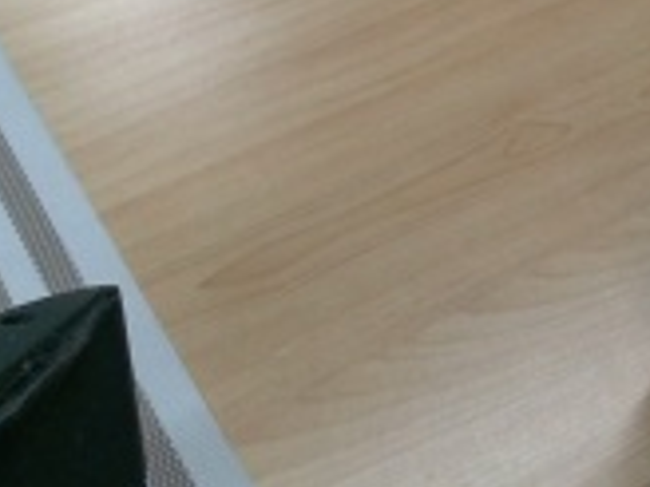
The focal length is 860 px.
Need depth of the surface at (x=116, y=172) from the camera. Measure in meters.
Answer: 0.342 m.
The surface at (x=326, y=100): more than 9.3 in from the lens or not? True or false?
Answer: True.
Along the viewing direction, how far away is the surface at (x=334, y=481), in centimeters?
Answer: 26.3 cm.
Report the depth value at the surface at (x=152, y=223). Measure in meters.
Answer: 0.327 m.
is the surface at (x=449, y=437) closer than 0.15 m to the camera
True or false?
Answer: False.
